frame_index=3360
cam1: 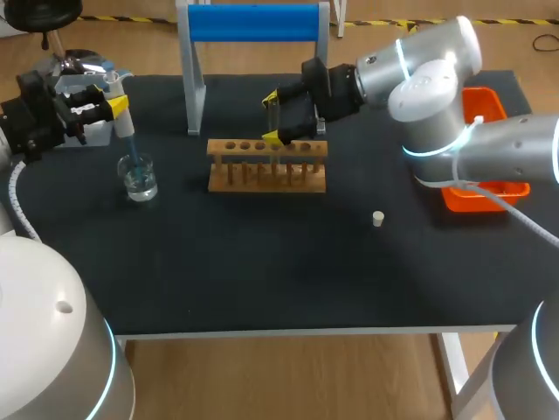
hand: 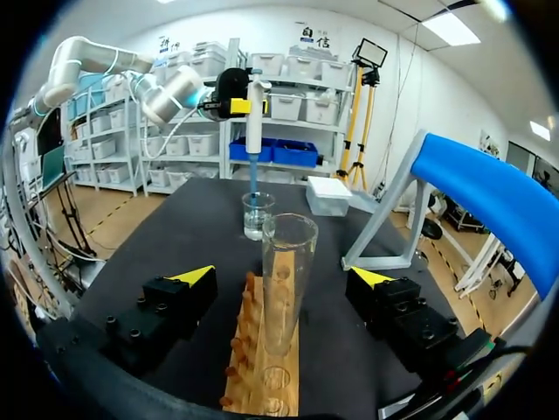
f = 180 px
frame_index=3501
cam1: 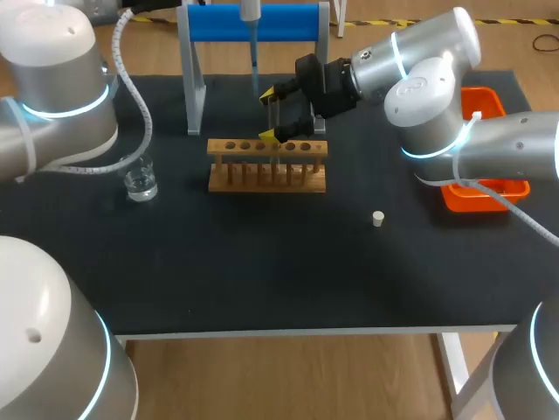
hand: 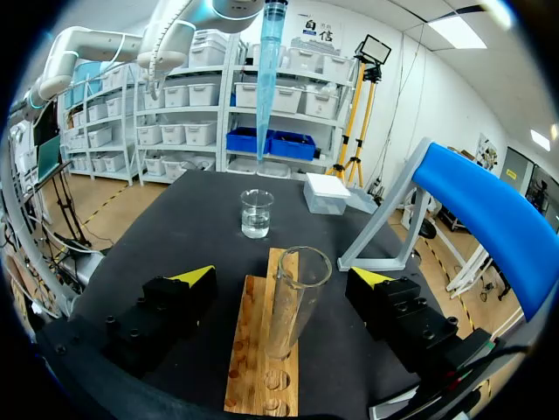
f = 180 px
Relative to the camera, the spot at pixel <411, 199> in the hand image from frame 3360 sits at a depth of 2.4 meters.
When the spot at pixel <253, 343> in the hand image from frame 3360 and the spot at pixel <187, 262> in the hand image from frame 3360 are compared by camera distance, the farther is the spot at pixel <187, 262> in the hand image from frame 3360.
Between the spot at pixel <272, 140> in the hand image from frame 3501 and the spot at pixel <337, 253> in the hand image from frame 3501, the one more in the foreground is the spot at pixel <337, 253> in the hand image from frame 3501.
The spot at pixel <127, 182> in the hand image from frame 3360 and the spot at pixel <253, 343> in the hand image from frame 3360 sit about 3.0 meters from each other.
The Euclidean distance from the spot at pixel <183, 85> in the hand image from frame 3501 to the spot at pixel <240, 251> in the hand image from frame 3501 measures 1.9 meters.
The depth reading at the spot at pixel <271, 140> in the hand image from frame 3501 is 1.6 meters.
